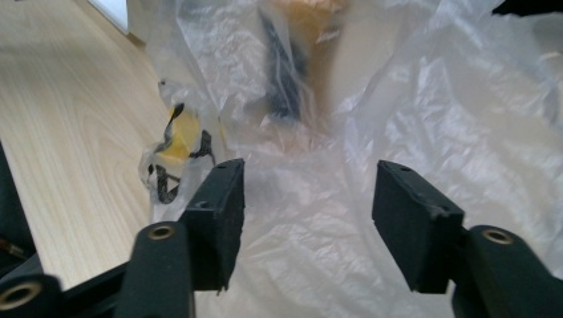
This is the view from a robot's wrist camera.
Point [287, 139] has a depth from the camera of 252 mm.
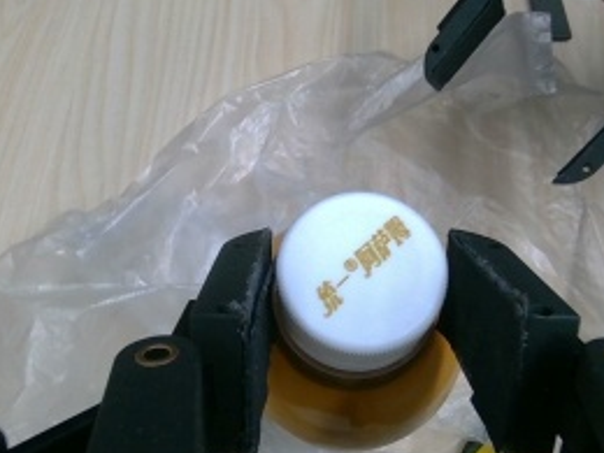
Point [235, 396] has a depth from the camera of 74 mm.
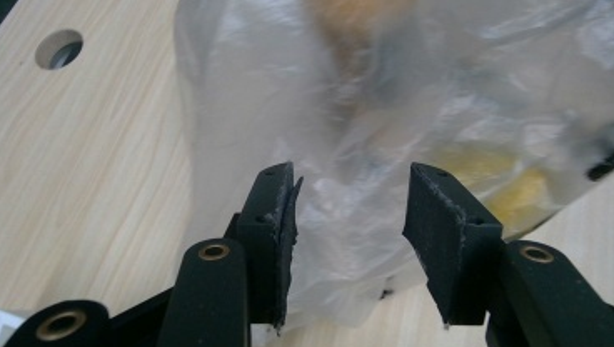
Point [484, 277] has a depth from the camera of 75 mm.
